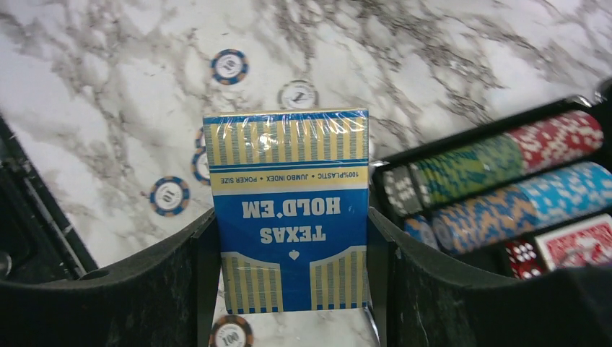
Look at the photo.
Query: how about the red deck at pixel x=577, y=244, is it farther than 40 cm from the camera
Answer yes or no.
Result: no
Query: How far does the spot at x=541, y=158 lie from the point of view of this shot? Tell me briefly.
Result: Somewhere near 25 cm.
Query: Where along the depth axis is the spot at x=416, y=37, counting from the camera? Tell me briefly.
Result: Roughly 32 cm.
Query: Which is at a greater distance from the camera, the spot at x=162, y=104 or the spot at x=548, y=236? Answer in a sentence.
Result: The spot at x=162, y=104 is more distant.
Query: Looking at this photo, what's the depth of the spot at x=219, y=315? Tell me briefly.
Result: Somewhere near 28 cm.
